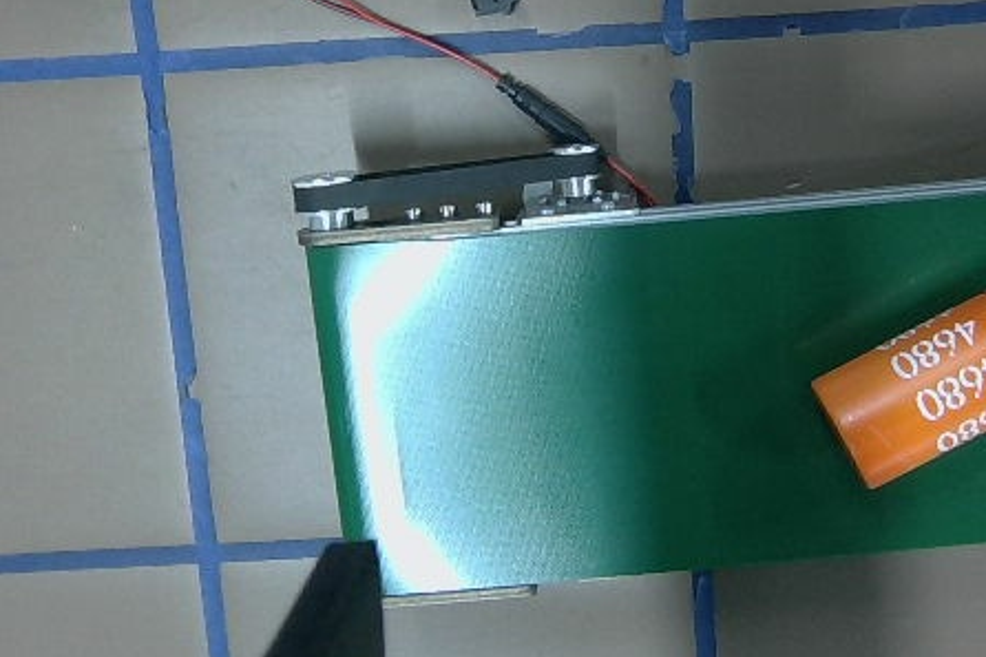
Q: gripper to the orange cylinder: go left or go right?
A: Right
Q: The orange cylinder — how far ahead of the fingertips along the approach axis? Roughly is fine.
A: 236 millimetres
